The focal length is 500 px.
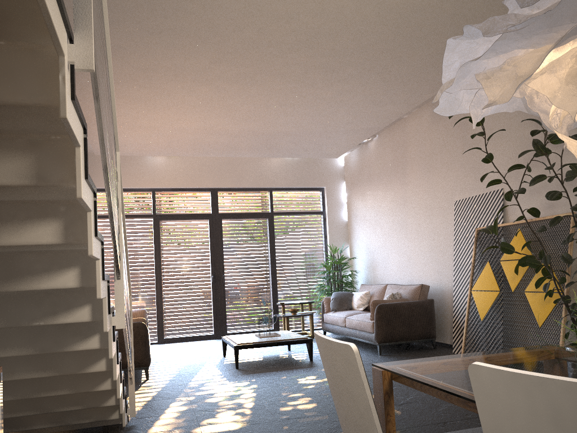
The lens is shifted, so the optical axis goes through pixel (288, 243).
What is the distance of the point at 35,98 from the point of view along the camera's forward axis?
1370 mm

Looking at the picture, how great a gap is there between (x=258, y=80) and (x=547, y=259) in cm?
363

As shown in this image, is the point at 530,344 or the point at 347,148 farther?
the point at 347,148

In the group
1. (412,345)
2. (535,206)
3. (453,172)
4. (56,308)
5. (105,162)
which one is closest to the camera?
(105,162)

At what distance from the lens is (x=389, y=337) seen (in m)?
6.73

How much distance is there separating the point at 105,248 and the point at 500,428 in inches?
352

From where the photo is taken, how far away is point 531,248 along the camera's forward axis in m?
5.06

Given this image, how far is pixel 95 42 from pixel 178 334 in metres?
8.22

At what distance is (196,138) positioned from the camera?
317 inches

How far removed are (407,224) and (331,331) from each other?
86.1 inches

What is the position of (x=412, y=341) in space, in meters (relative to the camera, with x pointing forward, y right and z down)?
(6.86, 1.71, 1.35)

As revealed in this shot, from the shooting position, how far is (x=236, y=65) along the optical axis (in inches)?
212

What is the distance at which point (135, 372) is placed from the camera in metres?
6.38

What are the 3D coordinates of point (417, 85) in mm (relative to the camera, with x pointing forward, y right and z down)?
(6266, 1624, -1983)

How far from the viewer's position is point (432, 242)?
732 centimetres

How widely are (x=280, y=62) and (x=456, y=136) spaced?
272 cm

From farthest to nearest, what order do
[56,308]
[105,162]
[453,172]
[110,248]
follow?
1. [110,248]
2. [453,172]
3. [56,308]
4. [105,162]

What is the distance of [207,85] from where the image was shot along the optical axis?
588cm

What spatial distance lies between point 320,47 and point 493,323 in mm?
3547

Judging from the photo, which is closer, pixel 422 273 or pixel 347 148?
pixel 422 273

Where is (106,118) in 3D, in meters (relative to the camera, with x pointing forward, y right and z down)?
(2.09, -0.76, -0.52)

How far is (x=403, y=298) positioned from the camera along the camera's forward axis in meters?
7.04

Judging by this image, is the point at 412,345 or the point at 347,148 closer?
the point at 412,345
